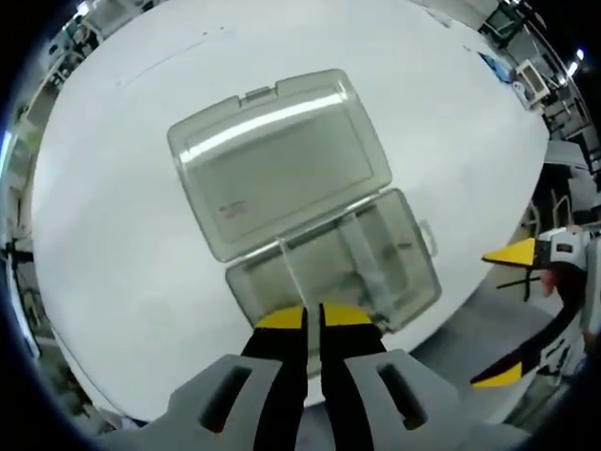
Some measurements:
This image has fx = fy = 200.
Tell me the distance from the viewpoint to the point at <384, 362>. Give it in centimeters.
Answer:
Approx. 5.5 cm
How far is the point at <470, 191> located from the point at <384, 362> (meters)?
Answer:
Approx. 0.299 m
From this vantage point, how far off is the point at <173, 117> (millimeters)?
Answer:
Approx. 200 mm
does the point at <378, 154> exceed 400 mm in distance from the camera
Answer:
No
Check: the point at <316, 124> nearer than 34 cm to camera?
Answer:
Yes
